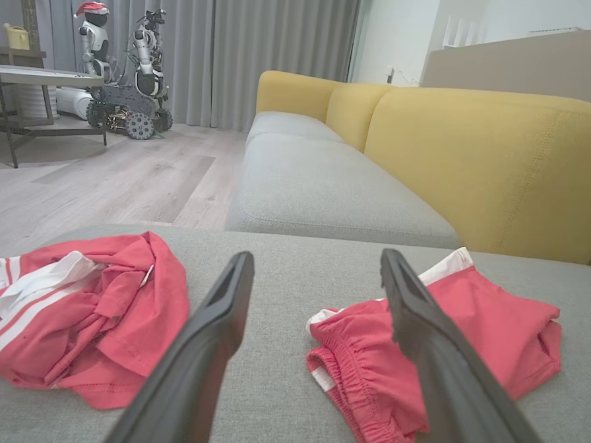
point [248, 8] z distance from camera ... 11 feet
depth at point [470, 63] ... 5 feet
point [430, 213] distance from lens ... 3 feet
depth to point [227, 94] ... 12 feet
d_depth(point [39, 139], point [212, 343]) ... 7 feet
